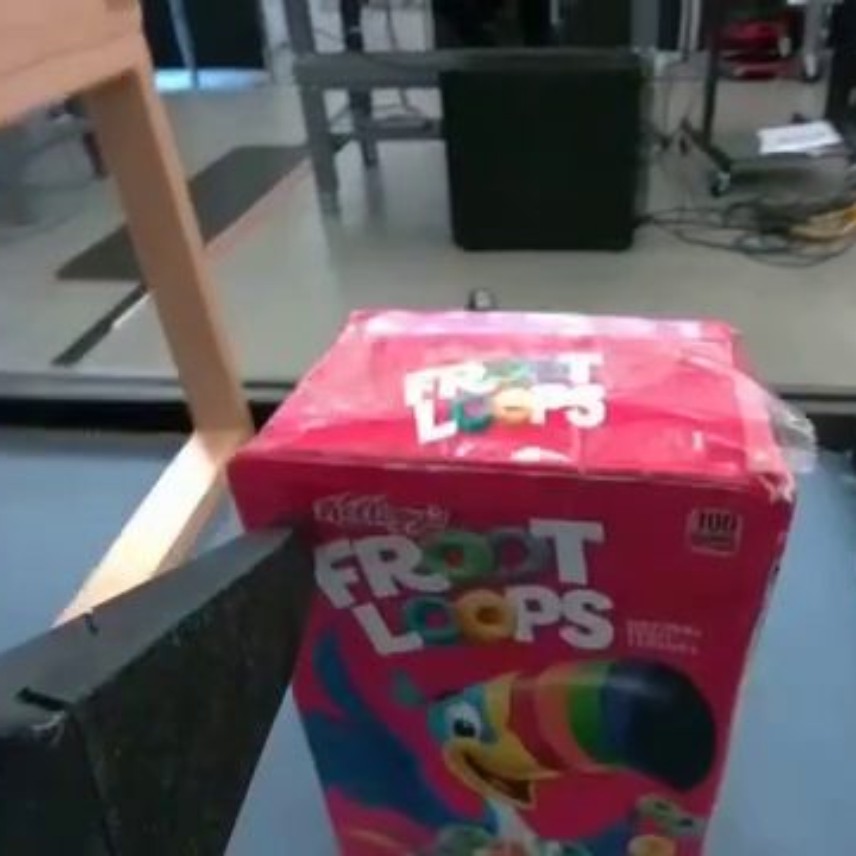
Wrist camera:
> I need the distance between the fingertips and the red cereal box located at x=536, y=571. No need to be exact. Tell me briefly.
The red cereal box located at x=536, y=571 is 1 cm away.
